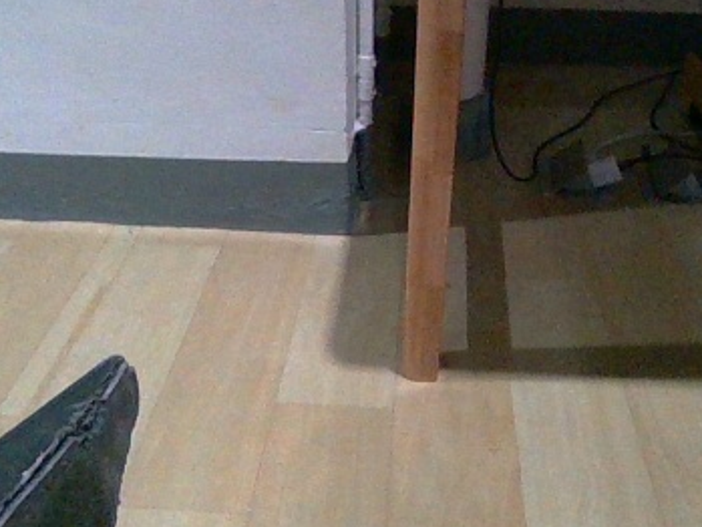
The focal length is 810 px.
| relative depth the point at x=282, y=196 wrt the point at x=536, y=461 | 33.9 cm |
| the point at x=493, y=169 distance from lens | 127.0 cm |
| true distance the point at x=536, y=461 to the point at x=493, y=169 | 60.7 cm |
| the point at x=206, y=489 range from camera | 75.3 cm |
| sensor-to-point at x=346, y=210 distance | 110.9 cm |
| depth of the point at x=312, y=310 | 96.9 cm |
